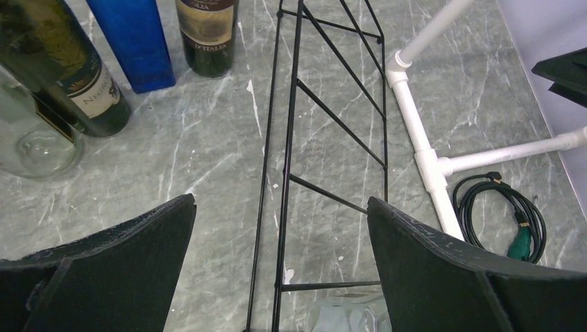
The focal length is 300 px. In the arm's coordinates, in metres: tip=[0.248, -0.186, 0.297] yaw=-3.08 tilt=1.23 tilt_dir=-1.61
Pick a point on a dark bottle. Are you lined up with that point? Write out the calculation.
Dark bottle: at (206, 16)
Going straight down, the gripper lands at: (233, 243)
Error right in the picture ≈ -0.061 m
Error up in the picture ≈ 0.236 m
Picture right, in the arm's axes = (cos(yaw), sin(yaw)) = (cos(-3.08), sin(-3.08)) = (-0.998, -0.062)
Picture up, in the arm's axes = (-sin(yaw), cos(yaw)) = (0.062, -0.998)
Move = error right × picture right + error up × picture up = -0.061 × (-0.998, -0.062) + 0.236 × (0.062, -0.998) = (0.076, -0.232) m
Target = tip + move = (0.248, -0.186) + (0.076, -0.232) = (0.324, -0.418) m
Length of the move = √(0.076² + (-0.232)²) = 0.244 m
Lined up (within 0.02 m)? 0.244 ≥ 0.02, so no
